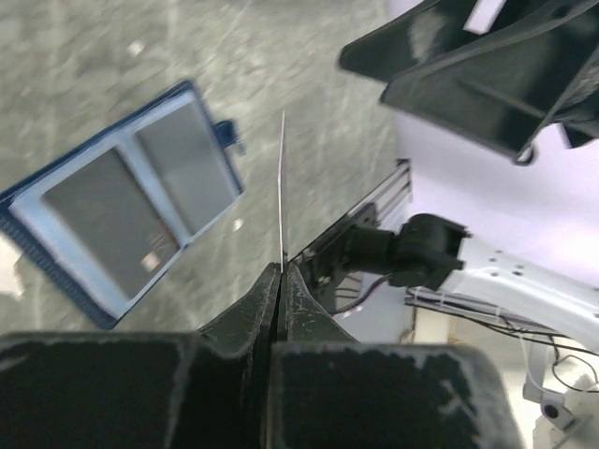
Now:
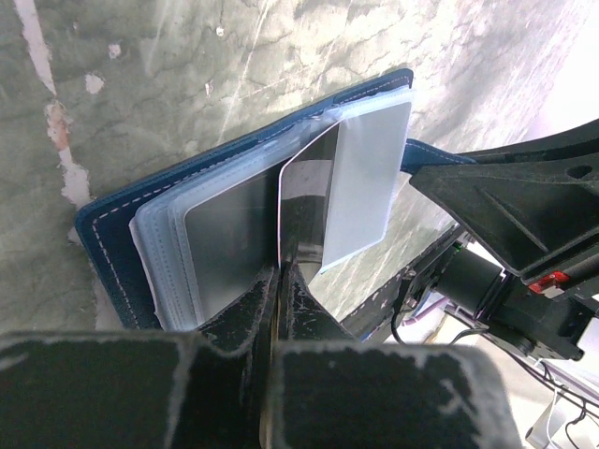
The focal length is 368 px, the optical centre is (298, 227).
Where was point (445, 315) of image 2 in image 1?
[414, 309]
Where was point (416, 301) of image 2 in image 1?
[337, 282]
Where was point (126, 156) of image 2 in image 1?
out of view
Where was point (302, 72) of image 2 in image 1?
[97, 107]
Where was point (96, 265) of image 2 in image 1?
out of view
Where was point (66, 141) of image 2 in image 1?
out of view
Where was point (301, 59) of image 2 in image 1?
[93, 99]
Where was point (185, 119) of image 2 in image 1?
[19, 139]
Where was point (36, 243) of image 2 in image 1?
out of view
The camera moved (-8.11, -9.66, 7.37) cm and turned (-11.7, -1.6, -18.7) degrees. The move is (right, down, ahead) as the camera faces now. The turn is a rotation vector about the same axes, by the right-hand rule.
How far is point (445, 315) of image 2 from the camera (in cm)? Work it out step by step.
In image 1: (414, 309)
Lens distortion: small
Corrected for the turn = (414, 309) rotated by (11.7, 1.6, 18.7) degrees = (401, 268)
Shift in y = 268 - 315 = -47 px
Pixels from centre = 268 - 227 = 41 px
Depth = (focal length * move down - pixels from centre * move ahead) / shift = (368 * (-9.66) - 41 * 7.37) / (-47) = (-3554.88 - 302.17) / (-47) = -3857.05 / (-47) = 82.1 cm
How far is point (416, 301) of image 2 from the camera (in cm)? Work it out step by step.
In image 1: (337, 282)
Lens distortion: small
Corrected for the turn = (337, 282) rotated by (11.7, 1.6, 18.7) degrees = (339, 219)
Shift in y = 219 - 301 = -82 px
Pixels from centre = 219 - 227 = -8 px
Depth = (focal length * move down - pixels from centre * move ahead) / shift = (368 * (-9.66) - (-8) * 7.37) / (-82) = (-3554.88 - (-58.96)) / (-82) = -3495.92 / (-82) = 42.6 cm
